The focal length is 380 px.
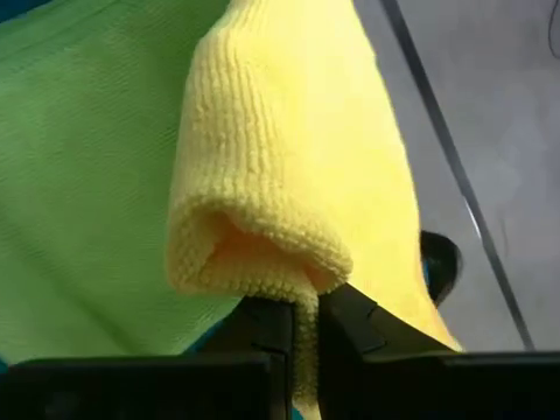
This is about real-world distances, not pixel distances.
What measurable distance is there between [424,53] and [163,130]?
1567 mm

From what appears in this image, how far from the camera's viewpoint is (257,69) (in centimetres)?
9.7

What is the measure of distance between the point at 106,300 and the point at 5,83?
9.1 cm

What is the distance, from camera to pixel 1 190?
0.131 meters

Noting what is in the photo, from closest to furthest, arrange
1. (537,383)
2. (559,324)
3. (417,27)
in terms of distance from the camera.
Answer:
(537,383), (417,27), (559,324)

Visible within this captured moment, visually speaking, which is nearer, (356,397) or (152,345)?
(356,397)

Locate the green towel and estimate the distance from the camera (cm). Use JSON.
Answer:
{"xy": [37, 186], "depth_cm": 14.0}

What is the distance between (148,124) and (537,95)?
227.6cm

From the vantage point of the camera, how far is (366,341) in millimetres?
64

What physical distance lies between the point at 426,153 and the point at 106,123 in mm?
1536

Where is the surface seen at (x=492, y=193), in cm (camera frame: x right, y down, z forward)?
(97.8, -7.8, 178.3)

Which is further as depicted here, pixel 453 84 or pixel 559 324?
pixel 559 324

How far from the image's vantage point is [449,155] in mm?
1607

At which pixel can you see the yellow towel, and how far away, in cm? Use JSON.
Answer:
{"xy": [281, 200], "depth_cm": 8.0}

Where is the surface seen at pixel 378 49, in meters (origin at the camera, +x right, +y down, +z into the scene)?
(0.350, -0.572, 1.369)

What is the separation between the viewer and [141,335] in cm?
16.5

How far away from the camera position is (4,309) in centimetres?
13.0

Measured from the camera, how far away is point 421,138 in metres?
1.513

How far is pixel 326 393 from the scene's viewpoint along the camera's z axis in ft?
0.259
